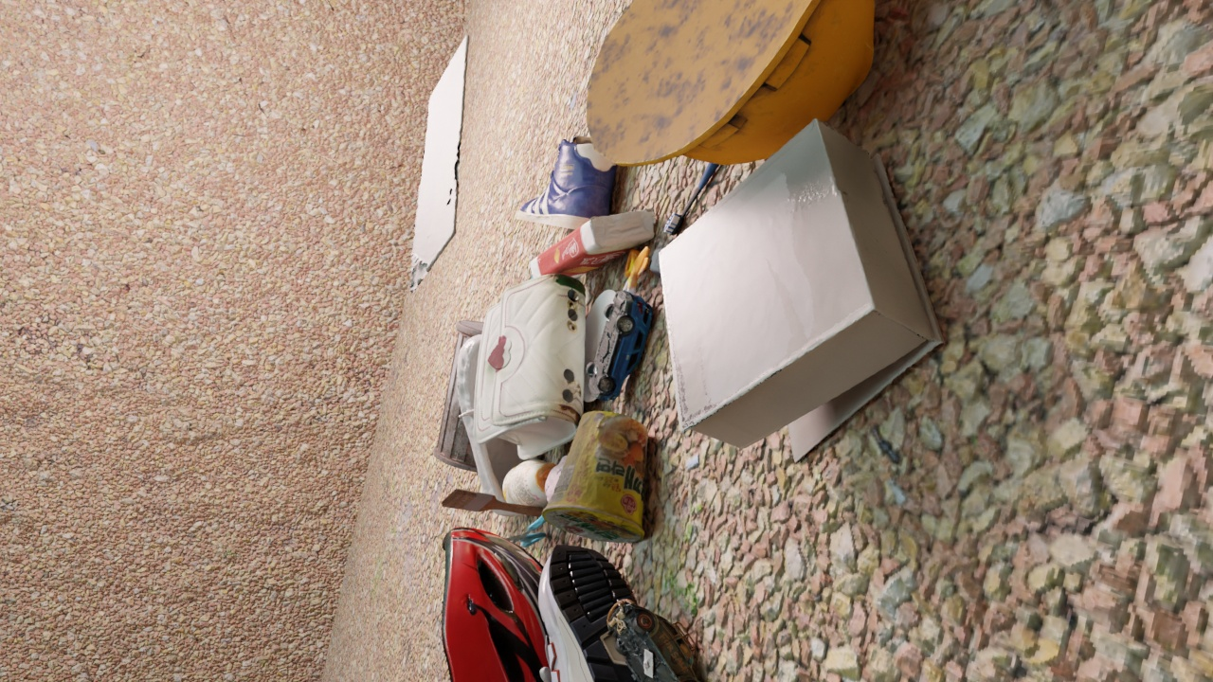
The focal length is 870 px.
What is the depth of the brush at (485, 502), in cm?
102.8
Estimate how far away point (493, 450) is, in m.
1.102
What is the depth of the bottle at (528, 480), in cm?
106.3
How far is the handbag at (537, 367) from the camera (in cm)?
105.6
